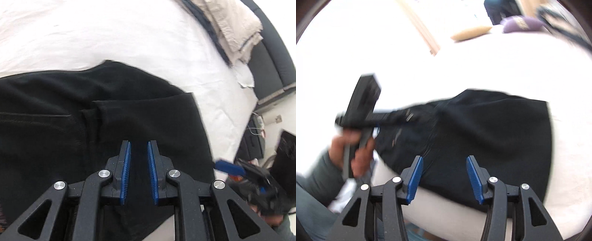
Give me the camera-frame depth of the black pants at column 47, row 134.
190 millimeters.
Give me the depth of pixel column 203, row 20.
758 millimeters.
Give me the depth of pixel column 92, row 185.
71 millimeters.
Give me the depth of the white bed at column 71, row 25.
275 millimeters.
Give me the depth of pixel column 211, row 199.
68 millimeters.
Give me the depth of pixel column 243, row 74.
1048 millimeters.
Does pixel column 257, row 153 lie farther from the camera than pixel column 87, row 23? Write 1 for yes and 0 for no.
1
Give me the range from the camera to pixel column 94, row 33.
317 millimeters.
